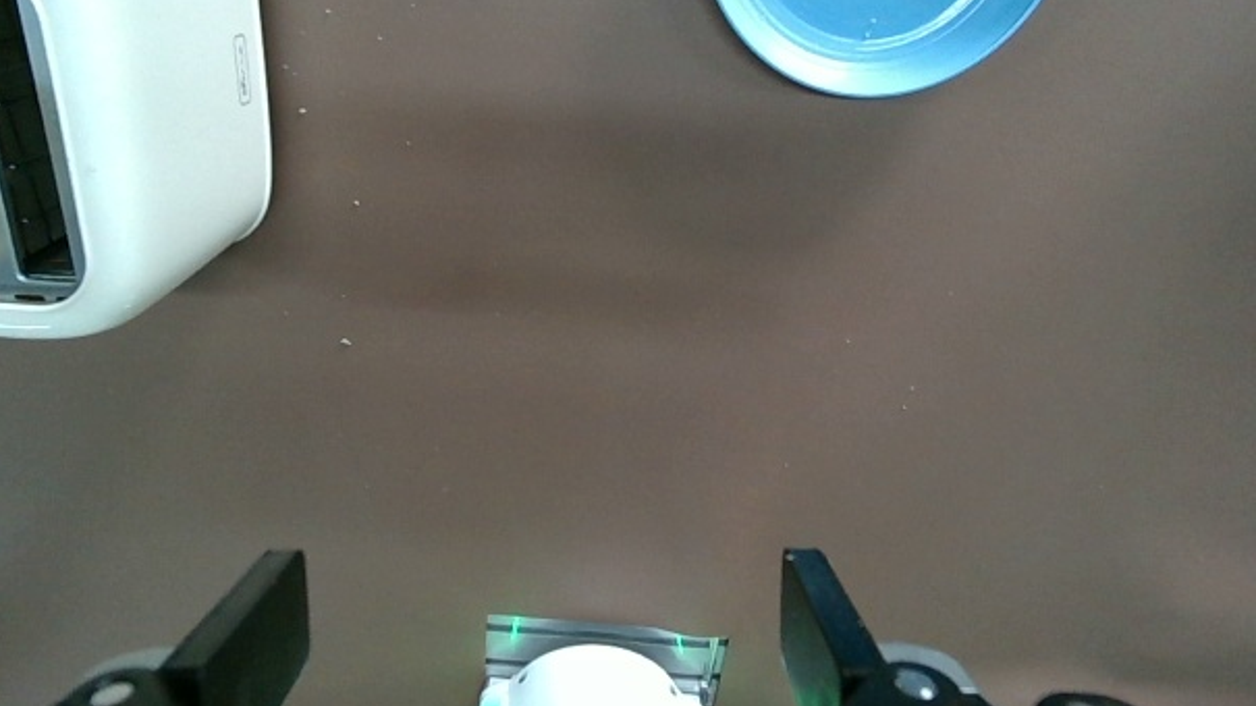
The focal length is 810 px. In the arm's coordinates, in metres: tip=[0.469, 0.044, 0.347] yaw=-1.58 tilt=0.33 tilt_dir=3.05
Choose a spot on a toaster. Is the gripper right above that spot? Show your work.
Toaster: pixel (96, 50)
Where the gripper would land: (595, 125)
Error right in the image ≈ -0.195 m
Error up in the image ≈ 0.074 m
Image right, in the arm's axes = (cos(yaw), sin(yaw)) = (cos(-1.58), sin(-1.58)) = (-0.009, -1.000)
Image up, in the arm's axes = (-sin(yaw), cos(yaw)) = (1.000, -0.009)
Move = error right × image right + error up × image up = -0.195 × (-0.009, -1.000) + 0.074 × (1.000, -0.009) = (0.076, 0.194) m
Goal = tip + move = (0.469, 0.044) + (0.076, 0.194) = (0.545, 0.238) m
Distance to move = √(0.076² + 0.194²) = 0.208 m
Lined up (within 0.02 m)? 0.208 ≥ 0.02, so no
